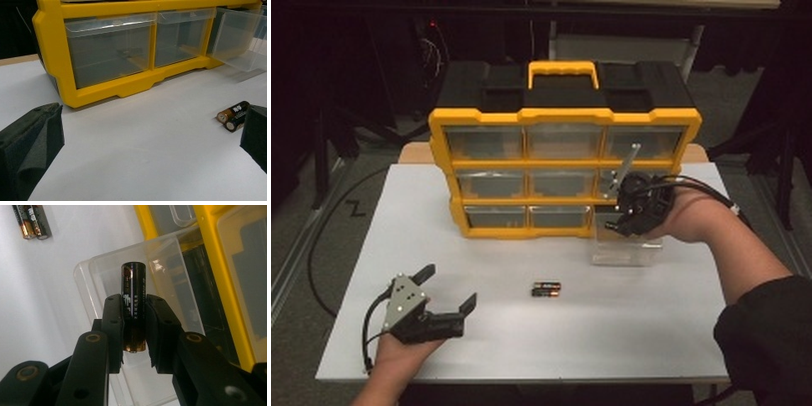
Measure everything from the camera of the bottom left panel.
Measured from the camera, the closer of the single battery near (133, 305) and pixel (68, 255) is the single battery near (133, 305).
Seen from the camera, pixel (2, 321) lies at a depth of 8.0 inches.
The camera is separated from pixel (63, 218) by 8.4 inches.
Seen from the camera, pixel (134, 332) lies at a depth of 3.9 inches.
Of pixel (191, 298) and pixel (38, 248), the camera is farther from pixel (38, 248).
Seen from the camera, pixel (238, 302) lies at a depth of 5.0 inches.
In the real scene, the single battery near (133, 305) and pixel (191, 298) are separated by 2.6 inches, point to point.
